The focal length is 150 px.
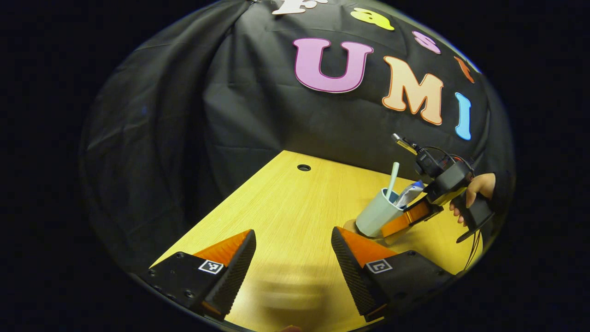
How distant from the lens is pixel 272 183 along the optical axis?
425mm

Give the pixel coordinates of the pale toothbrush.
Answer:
(393,176)

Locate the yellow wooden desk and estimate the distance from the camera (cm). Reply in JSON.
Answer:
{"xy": [286, 207], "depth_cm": 33.9}

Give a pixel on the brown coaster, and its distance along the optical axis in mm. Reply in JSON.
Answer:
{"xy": [349, 226], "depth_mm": 301}

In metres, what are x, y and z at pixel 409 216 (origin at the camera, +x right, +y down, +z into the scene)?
(0.205, 0.097, 0.193)

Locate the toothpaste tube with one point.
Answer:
(410, 192)

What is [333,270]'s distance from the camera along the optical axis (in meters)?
0.194

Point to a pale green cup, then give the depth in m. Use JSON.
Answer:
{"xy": [374, 215], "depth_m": 0.251}

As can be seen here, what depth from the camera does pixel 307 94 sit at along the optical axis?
1.668 feet

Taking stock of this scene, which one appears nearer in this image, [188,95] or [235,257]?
[235,257]

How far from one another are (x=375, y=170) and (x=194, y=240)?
0.706 meters

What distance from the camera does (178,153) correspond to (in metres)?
0.505

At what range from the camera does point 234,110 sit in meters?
0.560

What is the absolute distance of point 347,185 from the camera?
18.68 inches

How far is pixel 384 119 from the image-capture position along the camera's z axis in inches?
19.00

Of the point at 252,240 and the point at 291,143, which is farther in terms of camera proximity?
the point at 291,143

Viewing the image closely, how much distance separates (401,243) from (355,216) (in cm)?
15.6

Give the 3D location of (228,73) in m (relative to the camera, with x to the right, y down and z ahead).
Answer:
(-0.298, -0.480, 0.479)

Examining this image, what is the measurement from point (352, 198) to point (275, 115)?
46.7cm

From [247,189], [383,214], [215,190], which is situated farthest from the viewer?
[215,190]

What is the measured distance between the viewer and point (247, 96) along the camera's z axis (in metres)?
0.538

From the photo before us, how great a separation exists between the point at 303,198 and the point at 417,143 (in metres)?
0.573
